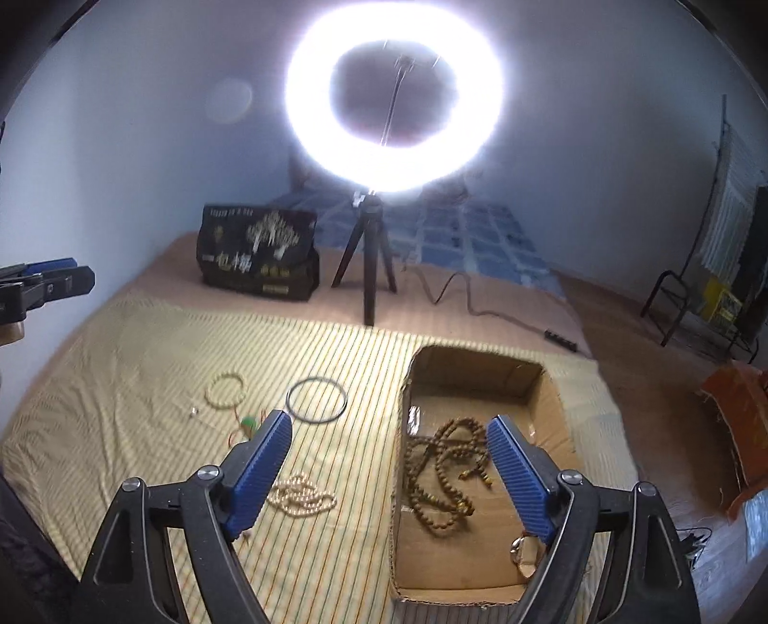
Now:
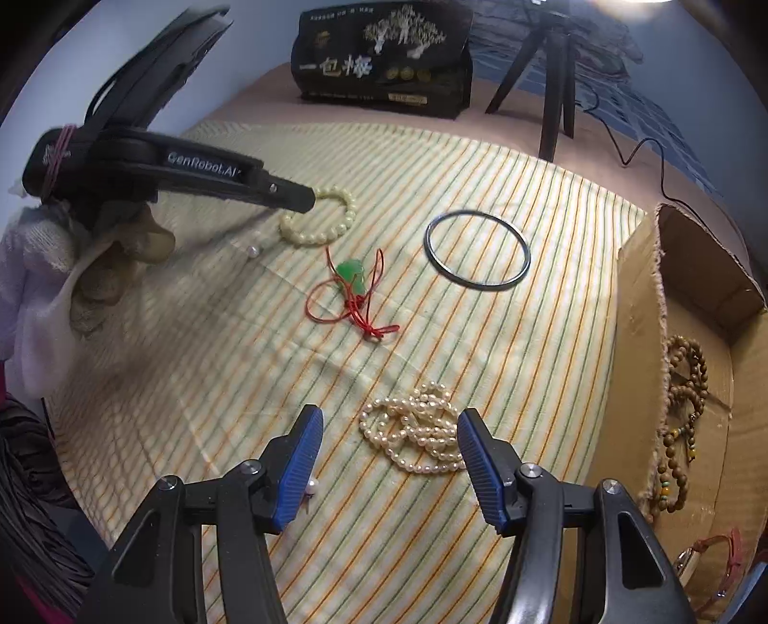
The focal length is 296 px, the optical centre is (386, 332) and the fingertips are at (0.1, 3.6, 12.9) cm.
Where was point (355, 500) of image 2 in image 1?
[271, 535]
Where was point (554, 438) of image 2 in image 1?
[369, 491]
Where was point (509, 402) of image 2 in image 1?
[339, 477]
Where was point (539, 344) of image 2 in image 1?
[353, 446]
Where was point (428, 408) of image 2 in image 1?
[297, 485]
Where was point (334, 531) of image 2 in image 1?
[264, 554]
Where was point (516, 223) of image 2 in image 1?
[339, 380]
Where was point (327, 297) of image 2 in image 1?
[239, 437]
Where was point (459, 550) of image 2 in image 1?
[332, 553]
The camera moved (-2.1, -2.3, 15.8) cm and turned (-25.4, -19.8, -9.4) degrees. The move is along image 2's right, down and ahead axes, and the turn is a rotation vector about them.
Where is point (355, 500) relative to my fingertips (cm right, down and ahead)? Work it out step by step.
Match in image 1: (271, 535)
Lens distortion: too large to triangulate
Depth ≈ 12.4 cm
Right of the camera ≈ -1.4 cm
Down from the camera ≈ 8.0 cm
Offset = (right, down, depth) − fingertips = (-1.4, 8.0, 12.4) − (0.1, 3.6, 12.9) = (-1.5, 4.4, -0.5) cm
Is that point where the fingertips would close? no
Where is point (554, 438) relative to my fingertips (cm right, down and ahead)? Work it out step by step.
Match in image 1: (369, 491)
Lens distortion: too large to triangulate
Depth ≈ 12.7 cm
Right of the camera ≈ 8.6 cm
Down from the camera ≈ 5.4 cm
Offset = (right, down, depth) − fingertips = (8.6, 5.4, 12.7) − (0.1, 3.6, 12.9) = (8.5, 1.8, -0.2) cm
Is that point where the fingertips would close? no
